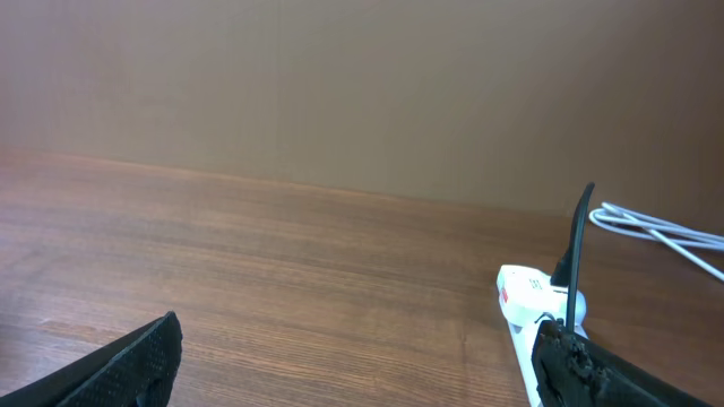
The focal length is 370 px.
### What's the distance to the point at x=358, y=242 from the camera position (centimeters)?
Approx. 48.7 centimeters.

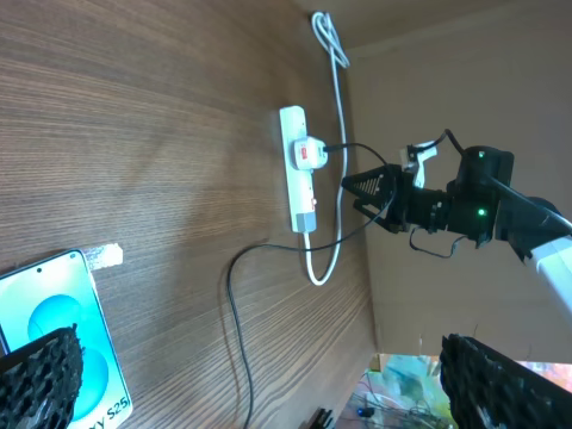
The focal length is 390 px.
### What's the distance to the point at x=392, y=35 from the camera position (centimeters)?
Approx. 91.4 centimeters.

